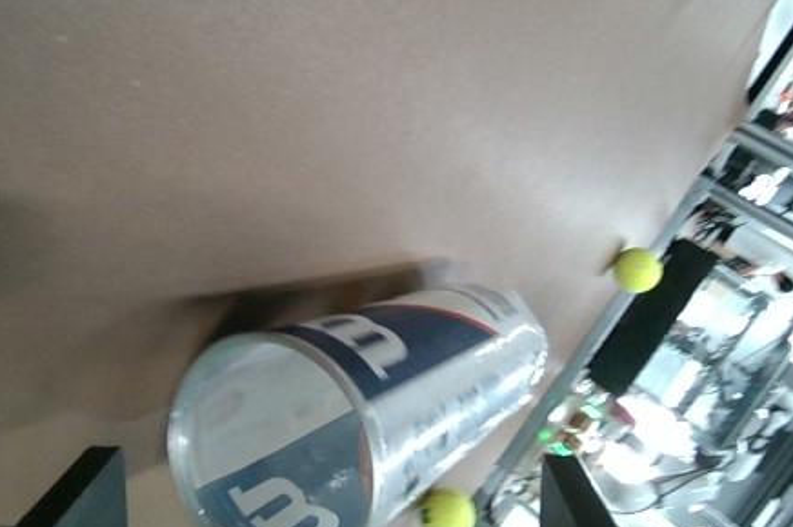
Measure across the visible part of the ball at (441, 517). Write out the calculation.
Real size ≈ 6.6 cm
Edges: (421, 517), (475, 517)
Size in the image = 475 - 421 = 54 px
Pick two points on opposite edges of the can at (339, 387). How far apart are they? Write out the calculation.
Real size ≈ 7.0 cm
Edges: (291, 326), (421, 492)
Size in the image = √((421 - 291)² + (492 - 326)²) = 211 px
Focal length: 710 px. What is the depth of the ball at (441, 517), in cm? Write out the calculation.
Depth = focal length × real size / size in the image = 710 × 6.6 / 54 = 86.8 cm
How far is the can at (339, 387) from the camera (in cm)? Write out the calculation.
Depth = focal length × real size / size in the image = 710 × 7.0 / 211 = 23.6 cm
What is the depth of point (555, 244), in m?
0.598
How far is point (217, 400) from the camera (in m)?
0.221
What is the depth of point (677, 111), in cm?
71.9
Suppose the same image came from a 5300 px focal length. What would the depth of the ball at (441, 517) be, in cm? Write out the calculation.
Depth = focal length × real size / size in the image = 5300 × 6.6 / 54 = 647.8 cm
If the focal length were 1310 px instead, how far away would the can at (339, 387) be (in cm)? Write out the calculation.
Depth = focal length × real size / size in the image = 1310 × 7.0 / 211 = 43.5 cm
